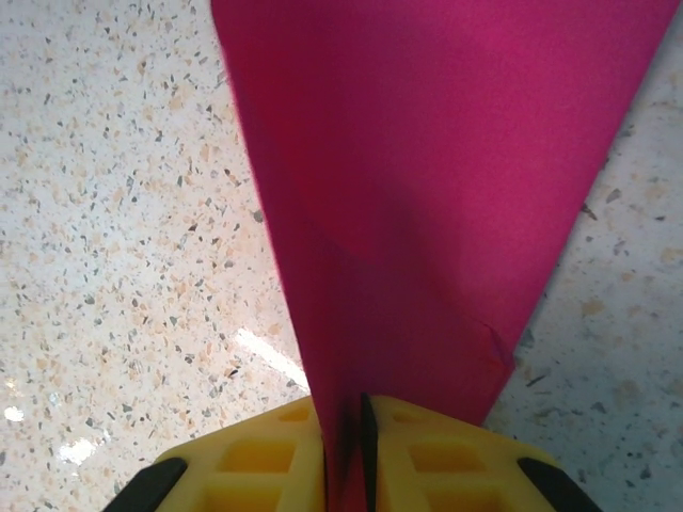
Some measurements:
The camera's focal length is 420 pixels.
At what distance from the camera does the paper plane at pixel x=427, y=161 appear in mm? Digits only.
93
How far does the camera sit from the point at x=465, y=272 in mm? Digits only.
89
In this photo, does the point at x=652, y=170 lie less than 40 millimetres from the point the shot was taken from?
no
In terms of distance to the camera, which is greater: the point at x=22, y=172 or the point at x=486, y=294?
point at x=22, y=172
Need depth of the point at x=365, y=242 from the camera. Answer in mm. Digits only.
98
